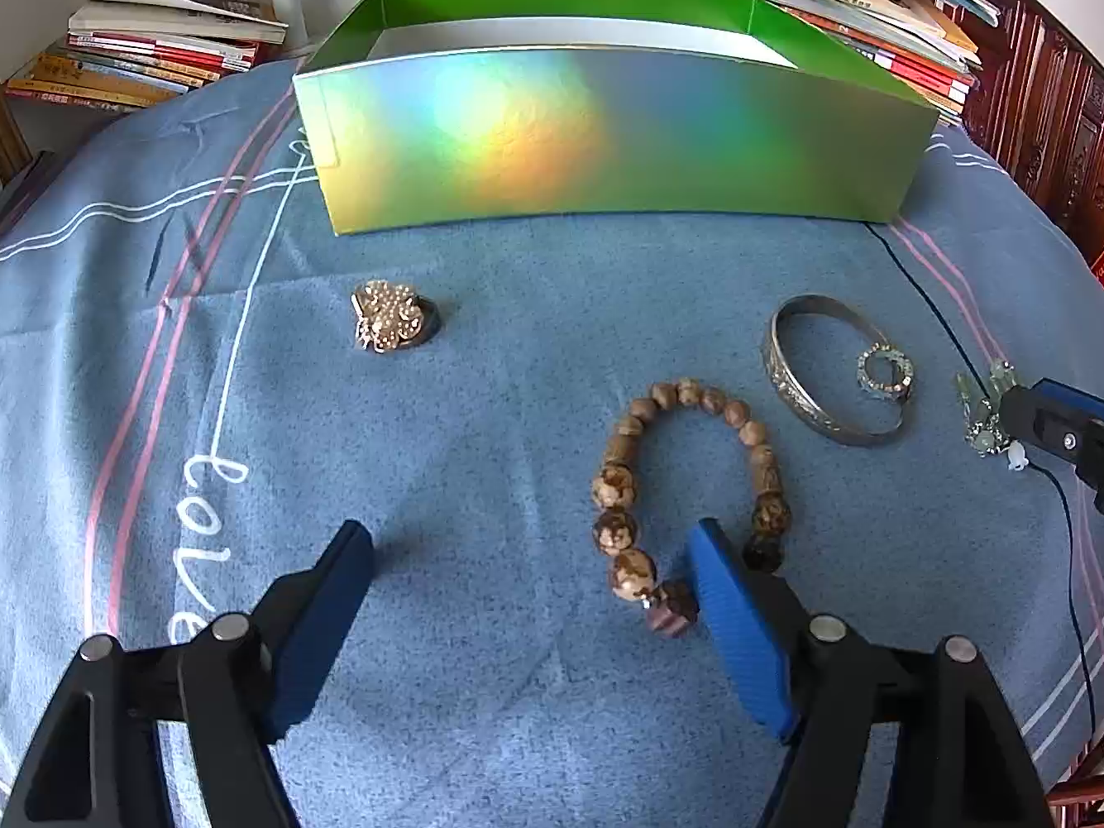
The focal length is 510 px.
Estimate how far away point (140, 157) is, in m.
0.27
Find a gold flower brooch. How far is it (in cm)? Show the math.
Pixel: (395, 318)
Edges: (394, 284), (401, 349)
Size in the image = √((401 − 394)² + (349 − 284)²) = 65 px
True size ≈ 2.1 cm
Depth = focal length × true size ÷ size in the image = 510 × 2.1 ÷ 65 = 16.5 cm
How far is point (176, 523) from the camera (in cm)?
12.2
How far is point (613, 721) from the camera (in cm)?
9.6
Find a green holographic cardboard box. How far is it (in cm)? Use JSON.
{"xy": [610, 140], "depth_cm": 16.9}
